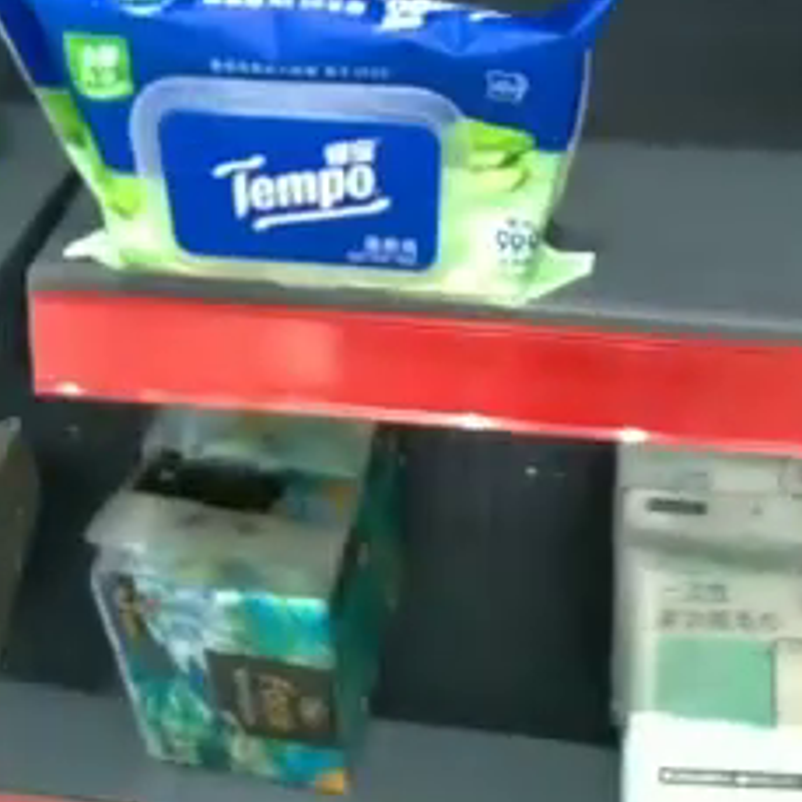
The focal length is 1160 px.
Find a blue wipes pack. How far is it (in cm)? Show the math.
Position in the image: (316, 134)
Opposite edges: (55, 125), (576, 146)
Size in pixels = sqrt((576 - 55)^2 + (146 - 125)^2) = 521 px
True size ≈ 17.9 cm
Distance from the camera = focal length * true size / size in pixels = 1160 * 17.9 / 521 = 39.9 cm
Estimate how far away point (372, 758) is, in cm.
73.6
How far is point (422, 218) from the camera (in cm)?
39.6
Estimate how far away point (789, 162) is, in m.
0.502
